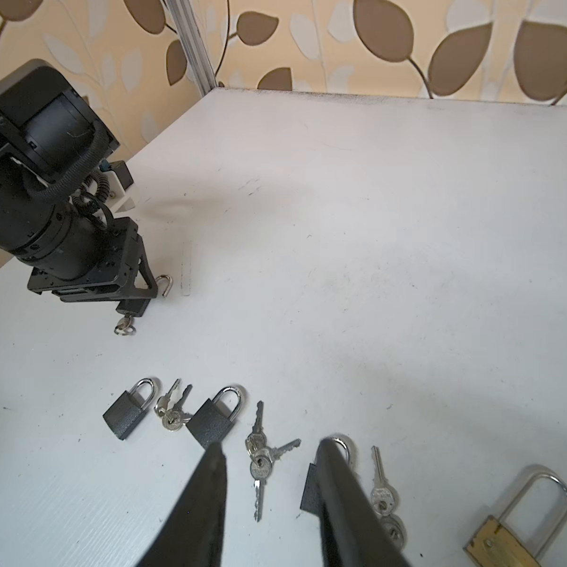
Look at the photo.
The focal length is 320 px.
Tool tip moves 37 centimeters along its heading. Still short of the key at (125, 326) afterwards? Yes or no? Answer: no
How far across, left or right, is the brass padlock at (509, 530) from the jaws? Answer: 14.1 centimeters right
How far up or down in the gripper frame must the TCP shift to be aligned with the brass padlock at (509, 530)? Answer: 12.4 centimeters down
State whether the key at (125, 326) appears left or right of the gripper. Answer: left
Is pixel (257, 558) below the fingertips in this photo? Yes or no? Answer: yes
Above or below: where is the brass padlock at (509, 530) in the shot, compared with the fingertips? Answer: below
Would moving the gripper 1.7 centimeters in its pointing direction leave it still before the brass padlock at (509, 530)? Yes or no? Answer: yes
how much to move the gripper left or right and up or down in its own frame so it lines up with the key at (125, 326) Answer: 16.5 centimeters left; 12.6 centimeters down
